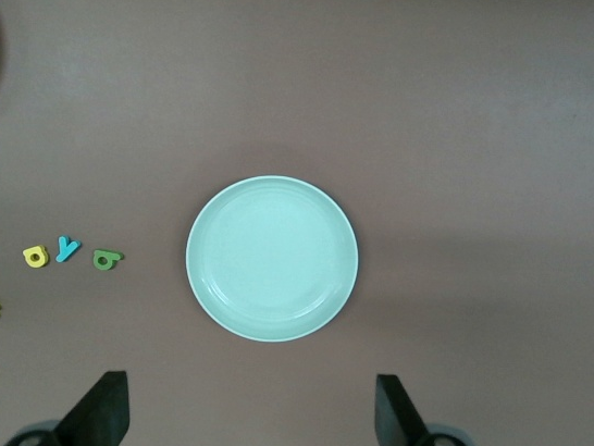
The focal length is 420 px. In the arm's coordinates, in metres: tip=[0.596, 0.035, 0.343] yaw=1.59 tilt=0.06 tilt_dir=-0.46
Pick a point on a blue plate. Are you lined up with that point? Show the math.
Blue plate: at (272, 249)
Going straight down, the gripper lands at: (279, 232)
Gap right in the picture ≈ -0.008 m
Gap up in the picture ≈ -0.021 m
Picture right, in the arm's axes = (cos(yaw), sin(yaw)) = (cos(1.59), sin(1.59)) = (-0.019, 1.000)
Picture up, in the arm's axes = (-sin(yaw), cos(yaw)) = (-1.000, -0.019)
Move = gap right × picture right + gap up × picture up = -0.008 × (-0.019, 1.000) + (-0.021) × (-1.000, -0.019) = (0.021, -0.008) m
Target = tip + move = (0.596, 0.035) + (0.021, -0.008) = (0.617, 0.027) m
Distance to move = √(0.021² + (-0.008)²) = 0.022 m
Lined up (within 0.02 m)? 0.022 ≥ 0.02, so no
